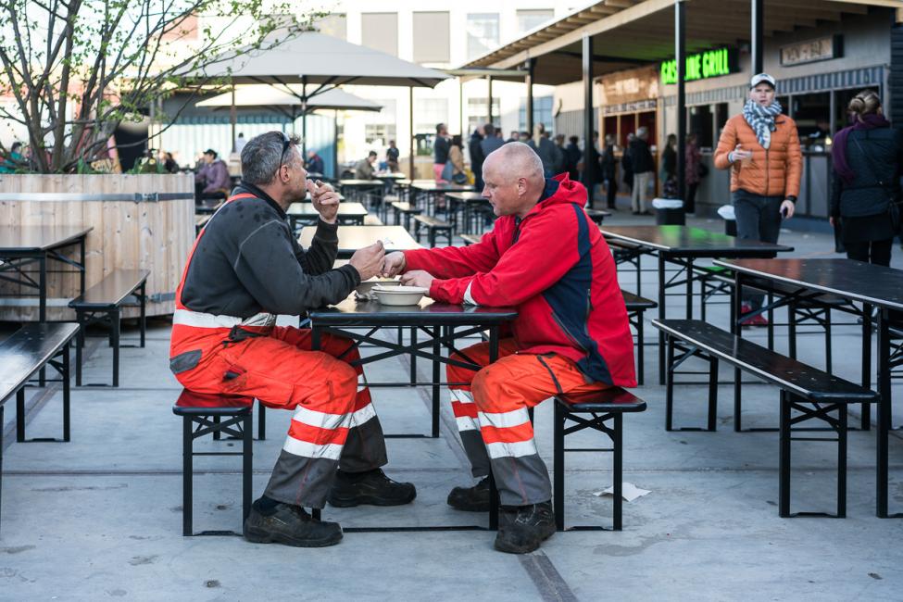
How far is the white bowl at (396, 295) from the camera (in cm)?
472.3
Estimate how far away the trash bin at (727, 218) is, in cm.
1213.3
